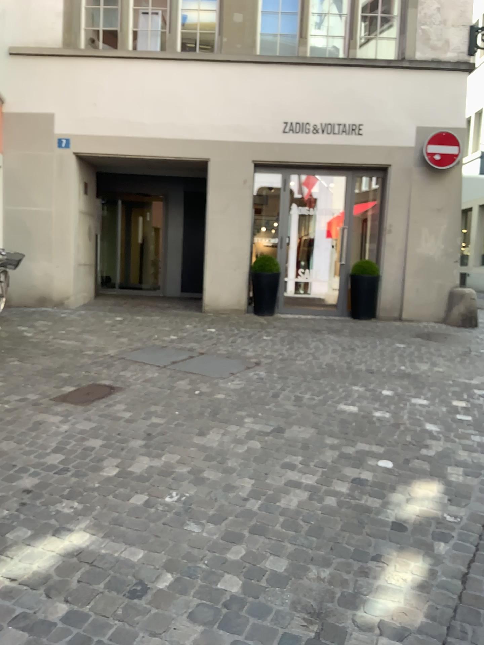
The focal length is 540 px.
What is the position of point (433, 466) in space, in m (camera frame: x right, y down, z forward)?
(1.13, 0.86, 3.20)

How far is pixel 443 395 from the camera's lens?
452 cm

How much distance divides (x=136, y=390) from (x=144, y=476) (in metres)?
1.62

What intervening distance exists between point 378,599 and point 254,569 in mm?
489

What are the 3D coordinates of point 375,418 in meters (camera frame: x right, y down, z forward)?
(0.97, 0.72, 3.97)

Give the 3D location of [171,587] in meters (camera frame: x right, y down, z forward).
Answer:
(-0.27, 1.02, 2.07)

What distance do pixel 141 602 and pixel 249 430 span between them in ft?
5.80

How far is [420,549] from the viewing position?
2.38m

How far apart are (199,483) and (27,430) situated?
4.48 feet

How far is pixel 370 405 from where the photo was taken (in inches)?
168

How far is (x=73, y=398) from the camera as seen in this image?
4230 millimetres

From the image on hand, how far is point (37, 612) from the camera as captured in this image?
6.35 feet

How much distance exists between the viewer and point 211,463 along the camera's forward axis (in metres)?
3.14

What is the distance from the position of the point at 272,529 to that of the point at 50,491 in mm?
1165

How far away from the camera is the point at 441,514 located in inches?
105

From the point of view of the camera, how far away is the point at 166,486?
2.85 m

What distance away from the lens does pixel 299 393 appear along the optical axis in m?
4.57
